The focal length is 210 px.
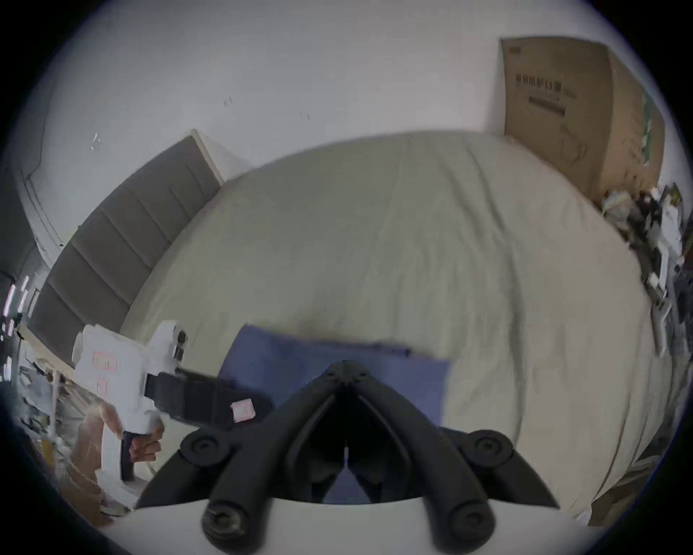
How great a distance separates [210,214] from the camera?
659 mm

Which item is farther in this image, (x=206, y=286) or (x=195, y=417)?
(x=206, y=286)

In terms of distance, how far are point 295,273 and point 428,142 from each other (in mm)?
643

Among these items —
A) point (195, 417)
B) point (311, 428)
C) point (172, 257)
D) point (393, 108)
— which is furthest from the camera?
point (393, 108)

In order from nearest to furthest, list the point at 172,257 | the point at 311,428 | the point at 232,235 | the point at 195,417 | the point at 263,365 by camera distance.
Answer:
1. the point at 311,428
2. the point at 195,417
3. the point at 263,365
4. the point at 232,235
5. the point at 172,257

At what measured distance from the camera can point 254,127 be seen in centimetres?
74.2

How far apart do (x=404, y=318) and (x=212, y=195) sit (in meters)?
1.114

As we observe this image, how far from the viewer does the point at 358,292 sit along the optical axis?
0.878ft

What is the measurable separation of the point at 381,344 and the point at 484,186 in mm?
403

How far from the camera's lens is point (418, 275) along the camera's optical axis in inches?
10.29

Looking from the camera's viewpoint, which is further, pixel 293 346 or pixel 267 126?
pixel 267 126

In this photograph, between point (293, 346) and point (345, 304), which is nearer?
point (293, 346)

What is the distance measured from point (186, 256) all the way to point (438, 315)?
662mm

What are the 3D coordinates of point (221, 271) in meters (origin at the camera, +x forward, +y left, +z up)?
(0.382, 0.264, 0.014)

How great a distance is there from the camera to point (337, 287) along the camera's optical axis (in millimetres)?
281

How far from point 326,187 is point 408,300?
379mm

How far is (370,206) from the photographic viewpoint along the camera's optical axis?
38.6 cm

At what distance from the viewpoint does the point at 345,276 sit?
0.952 ft

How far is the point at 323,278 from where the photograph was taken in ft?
0.979

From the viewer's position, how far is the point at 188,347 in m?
0.276

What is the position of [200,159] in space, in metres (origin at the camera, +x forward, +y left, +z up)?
(0.769, 0.756, 0.616)

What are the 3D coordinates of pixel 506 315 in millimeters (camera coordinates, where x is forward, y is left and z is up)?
(194, -192, -45)

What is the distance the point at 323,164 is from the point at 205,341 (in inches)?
23.97
